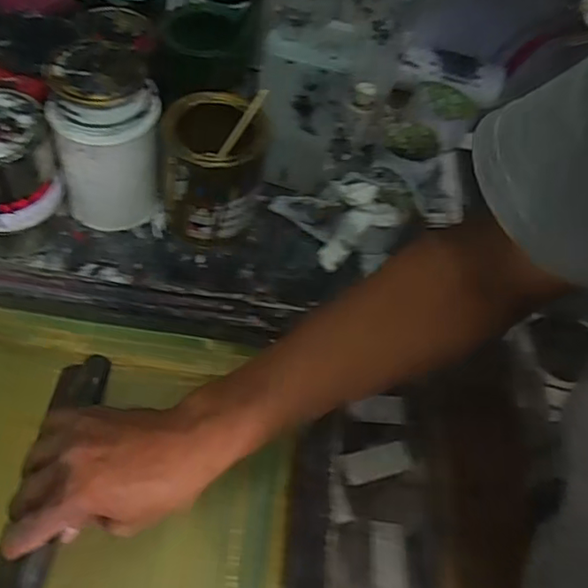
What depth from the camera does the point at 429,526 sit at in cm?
54.4

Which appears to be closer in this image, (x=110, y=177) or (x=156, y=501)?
(x=156, y=501)

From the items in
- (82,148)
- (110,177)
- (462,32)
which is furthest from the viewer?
(462,32)

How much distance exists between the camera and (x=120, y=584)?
0.436 metres

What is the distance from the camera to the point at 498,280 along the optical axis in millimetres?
411

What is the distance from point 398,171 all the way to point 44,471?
20.94 inches

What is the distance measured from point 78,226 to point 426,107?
0.508 m

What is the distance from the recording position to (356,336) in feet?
1.345

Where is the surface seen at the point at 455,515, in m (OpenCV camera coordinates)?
(0.136, 0.187, 0.545)

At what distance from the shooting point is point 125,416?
0.395 metres

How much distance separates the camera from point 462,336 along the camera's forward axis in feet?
1.367

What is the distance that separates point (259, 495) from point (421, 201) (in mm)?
421

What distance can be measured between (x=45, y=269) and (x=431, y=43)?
571 millimetres

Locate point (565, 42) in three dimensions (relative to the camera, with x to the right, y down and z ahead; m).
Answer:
(0.347, -0.326, 0.757)

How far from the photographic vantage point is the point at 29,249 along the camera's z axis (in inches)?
23.95

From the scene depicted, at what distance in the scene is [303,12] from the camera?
2.330ft

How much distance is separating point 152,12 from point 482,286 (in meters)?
0.519

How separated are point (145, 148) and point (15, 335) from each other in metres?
0.227

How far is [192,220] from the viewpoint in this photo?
61.6cm

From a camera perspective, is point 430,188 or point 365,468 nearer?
point 365,468

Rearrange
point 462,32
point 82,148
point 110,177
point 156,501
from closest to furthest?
point 156,501 < point 82,148 < point 110,177 < point 462,32

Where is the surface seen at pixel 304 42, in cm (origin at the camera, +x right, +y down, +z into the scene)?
(1.1, -25.9, 56.9)

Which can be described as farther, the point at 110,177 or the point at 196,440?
the point at 110,177
